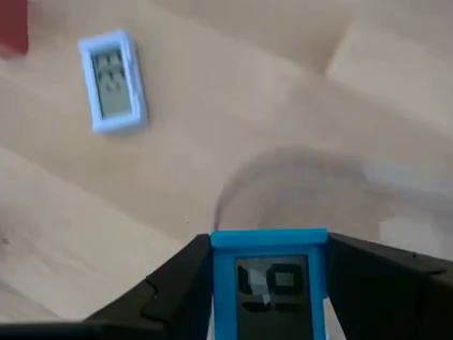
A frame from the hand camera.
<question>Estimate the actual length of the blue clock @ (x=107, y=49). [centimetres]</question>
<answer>close to 6.3 centimetres</answer>
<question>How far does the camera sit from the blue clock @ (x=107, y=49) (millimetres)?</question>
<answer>It's roughly 234 millimetres from the lens.</answer>
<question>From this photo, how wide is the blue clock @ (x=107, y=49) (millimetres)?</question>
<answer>I'd say 35 millimetres.</answer>
